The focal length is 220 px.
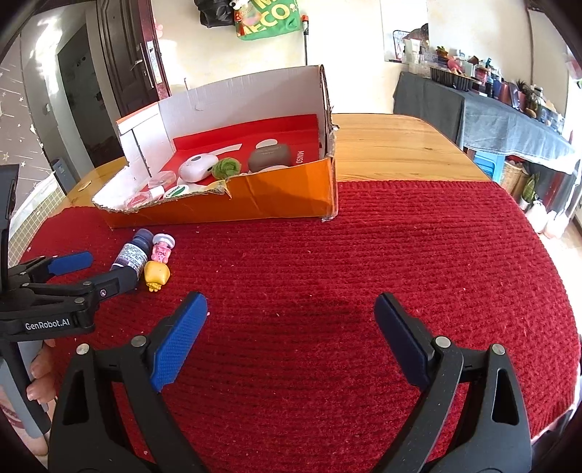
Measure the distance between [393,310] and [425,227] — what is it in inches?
4.10

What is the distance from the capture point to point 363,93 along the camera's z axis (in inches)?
42.52

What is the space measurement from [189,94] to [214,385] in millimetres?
385

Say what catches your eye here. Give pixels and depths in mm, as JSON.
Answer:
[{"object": "bottle", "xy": [132, 252], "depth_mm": 153}]

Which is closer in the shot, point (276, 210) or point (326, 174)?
point (326, 174)

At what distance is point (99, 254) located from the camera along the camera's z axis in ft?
0.640

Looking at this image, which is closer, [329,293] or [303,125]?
[329,293]

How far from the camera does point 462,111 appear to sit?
0.501 meters

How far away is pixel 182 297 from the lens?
0.146 metres

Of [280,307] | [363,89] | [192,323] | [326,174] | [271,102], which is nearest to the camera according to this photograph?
[192,323]

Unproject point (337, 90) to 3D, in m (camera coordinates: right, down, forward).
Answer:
(0.279, -0.817, 1.084)

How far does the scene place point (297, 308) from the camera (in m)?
0.130

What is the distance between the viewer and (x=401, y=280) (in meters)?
0.132

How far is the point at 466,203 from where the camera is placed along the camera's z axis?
17.4cm

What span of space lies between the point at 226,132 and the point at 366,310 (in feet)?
1.088

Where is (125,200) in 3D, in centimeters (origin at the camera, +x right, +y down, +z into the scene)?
(-22.9, -4.5, 25.1)

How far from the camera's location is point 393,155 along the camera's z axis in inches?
10.28

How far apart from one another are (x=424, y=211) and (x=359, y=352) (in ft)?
0.447
